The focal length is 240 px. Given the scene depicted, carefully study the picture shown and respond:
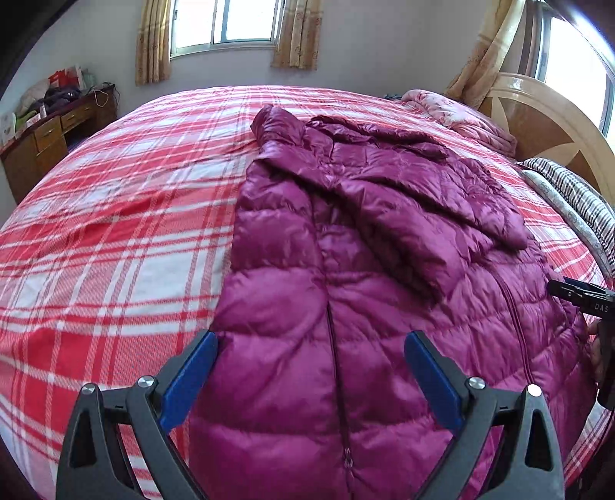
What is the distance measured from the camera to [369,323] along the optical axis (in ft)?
0.411

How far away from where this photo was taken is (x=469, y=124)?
2.459 ft

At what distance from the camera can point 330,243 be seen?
16.4cm

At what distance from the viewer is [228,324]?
0.113 meters

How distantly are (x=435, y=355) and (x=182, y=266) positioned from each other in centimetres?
16.1

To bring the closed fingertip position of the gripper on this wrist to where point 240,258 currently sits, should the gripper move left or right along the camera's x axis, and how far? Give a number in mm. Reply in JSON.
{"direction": "left", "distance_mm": 43}

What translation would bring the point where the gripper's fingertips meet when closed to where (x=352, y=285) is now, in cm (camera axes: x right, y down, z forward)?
(2.5, -2.3, 1.2)

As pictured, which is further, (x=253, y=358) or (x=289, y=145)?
(x=289, y=145)

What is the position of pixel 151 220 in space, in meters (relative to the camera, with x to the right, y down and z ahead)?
(-0.145, -0.040, 0.179)

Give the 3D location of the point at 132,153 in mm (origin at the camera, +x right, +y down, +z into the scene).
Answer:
(-316, -197, 298)

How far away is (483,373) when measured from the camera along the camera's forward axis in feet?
0.351

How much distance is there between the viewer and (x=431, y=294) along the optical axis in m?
0.135

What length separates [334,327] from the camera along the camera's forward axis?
0.403ft

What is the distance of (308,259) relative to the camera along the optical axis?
144 millimetres

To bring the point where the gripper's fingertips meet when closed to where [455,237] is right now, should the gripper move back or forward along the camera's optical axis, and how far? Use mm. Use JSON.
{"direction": "forward", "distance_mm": 28}

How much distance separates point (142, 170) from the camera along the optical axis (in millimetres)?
250

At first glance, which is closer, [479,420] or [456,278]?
[479,420]

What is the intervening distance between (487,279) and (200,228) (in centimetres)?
23.7

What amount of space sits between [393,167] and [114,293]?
262mm

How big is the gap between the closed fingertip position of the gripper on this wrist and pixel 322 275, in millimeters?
32

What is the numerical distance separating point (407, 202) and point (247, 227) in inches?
4.58

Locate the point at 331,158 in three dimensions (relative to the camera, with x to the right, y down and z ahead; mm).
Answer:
(23, -121, 253)

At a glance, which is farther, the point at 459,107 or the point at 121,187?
the point at 459,107

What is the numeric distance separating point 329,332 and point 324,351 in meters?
0.012

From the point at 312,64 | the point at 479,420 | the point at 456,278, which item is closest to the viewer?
the point at 479,420

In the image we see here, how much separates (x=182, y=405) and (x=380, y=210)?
153mm

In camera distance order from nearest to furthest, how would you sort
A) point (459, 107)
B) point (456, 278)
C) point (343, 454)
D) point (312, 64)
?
point (343, 454) → point (456, 278) → point (459, 107) → point (312, 64)
